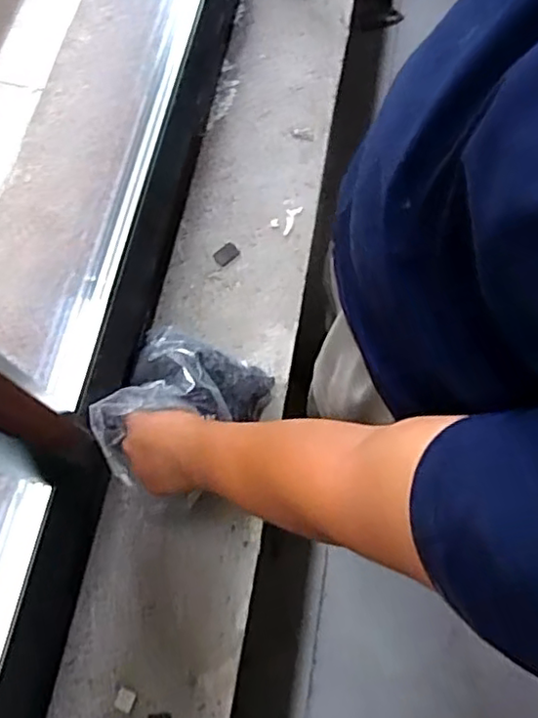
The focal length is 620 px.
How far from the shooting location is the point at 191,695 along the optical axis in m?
0.72

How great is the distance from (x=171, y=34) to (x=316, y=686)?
3.954 feet

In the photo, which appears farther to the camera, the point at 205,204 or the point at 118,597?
the point at 205,204

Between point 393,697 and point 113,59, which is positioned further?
point 393,697

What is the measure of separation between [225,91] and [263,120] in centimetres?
7.8

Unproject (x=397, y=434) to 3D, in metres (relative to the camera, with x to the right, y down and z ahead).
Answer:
(0.074, 0.041, 0.384)

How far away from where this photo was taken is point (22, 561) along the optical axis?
669 mm

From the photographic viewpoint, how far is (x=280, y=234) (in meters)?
0.85

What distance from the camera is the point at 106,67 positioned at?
900 mm

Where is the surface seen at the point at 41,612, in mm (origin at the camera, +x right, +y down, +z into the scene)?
(-244, 262, 699)

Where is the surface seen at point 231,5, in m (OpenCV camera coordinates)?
(-0.059, -0.569, 0.921)

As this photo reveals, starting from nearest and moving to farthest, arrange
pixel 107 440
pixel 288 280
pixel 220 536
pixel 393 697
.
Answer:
pixel 107 440
pixel 220 536
pixel 288 280
pixel 393 697

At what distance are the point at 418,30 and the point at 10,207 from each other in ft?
4.51

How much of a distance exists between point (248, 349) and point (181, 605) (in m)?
0.30

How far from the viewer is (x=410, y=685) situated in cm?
133.3

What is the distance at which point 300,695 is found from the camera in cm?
130.4

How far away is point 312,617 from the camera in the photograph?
134.3 centimetres

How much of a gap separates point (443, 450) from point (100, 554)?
1.693 ft

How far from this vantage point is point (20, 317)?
795 millimetres

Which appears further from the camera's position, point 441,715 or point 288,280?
point 441,715

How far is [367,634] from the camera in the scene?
1.35 meters

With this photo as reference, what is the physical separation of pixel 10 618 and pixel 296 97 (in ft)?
2.52

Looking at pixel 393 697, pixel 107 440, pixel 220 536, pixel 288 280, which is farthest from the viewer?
pixel 393 697
